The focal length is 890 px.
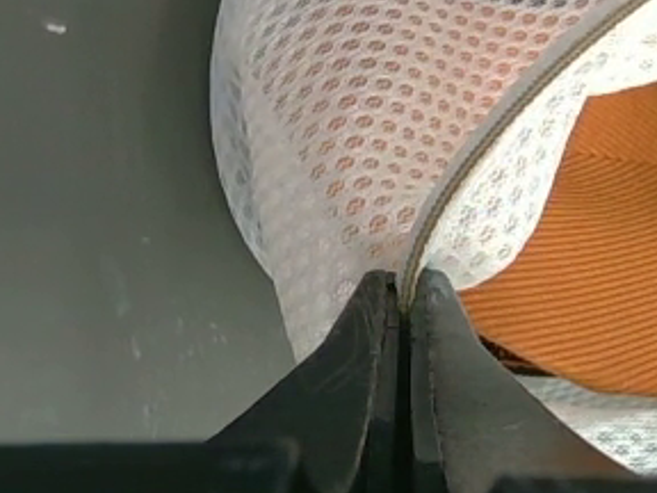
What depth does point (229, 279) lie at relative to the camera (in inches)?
9.06

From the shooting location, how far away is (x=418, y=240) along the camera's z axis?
131mm

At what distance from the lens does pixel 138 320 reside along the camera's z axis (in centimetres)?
22.0

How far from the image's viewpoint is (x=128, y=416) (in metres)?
0.223

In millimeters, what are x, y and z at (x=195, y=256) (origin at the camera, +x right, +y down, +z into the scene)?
(-32, 2, 224)

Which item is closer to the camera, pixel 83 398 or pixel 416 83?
pixel 416 83

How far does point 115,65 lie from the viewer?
8.01 inches

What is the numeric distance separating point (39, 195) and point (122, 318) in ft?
0.117

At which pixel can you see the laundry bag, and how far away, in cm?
[436,21], 15.8 cm

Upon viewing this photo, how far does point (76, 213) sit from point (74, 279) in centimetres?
1.5

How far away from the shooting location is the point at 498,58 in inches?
5.83

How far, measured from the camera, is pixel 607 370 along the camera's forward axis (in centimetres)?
19.2

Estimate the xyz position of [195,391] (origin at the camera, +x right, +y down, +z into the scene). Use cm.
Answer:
(-3.3, 3.6, 23.2)

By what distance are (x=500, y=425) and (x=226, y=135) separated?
136 millimetres

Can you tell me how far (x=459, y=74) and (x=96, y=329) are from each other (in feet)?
0.364

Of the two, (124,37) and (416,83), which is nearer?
(416,83)

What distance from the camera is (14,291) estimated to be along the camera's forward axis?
0.665ft
